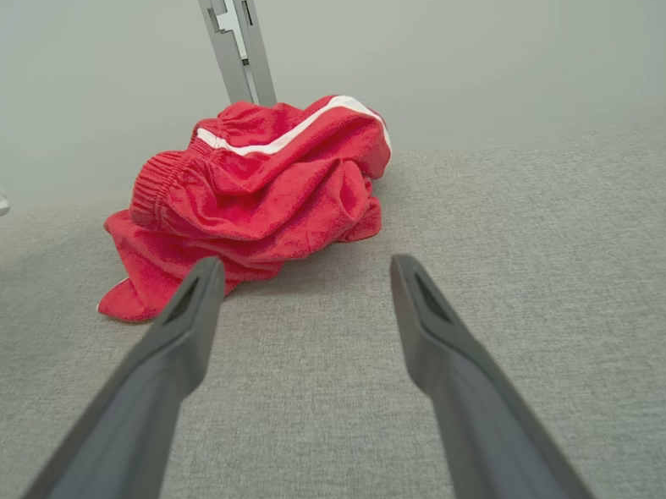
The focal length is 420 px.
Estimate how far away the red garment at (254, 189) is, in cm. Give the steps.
Physical size ≈ 19.5 cm
Opposite edges: (113, 238), (389, 144)
Size in pixels = √((389 - 113)² + (238 - 144)²) = 292 px
Distance from the camera = focal length · physical size / size in pixels = 420 · 19.5 / 292 = 28.0 cm
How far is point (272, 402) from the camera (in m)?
0.20
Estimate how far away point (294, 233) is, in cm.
22.5
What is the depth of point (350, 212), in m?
0.22
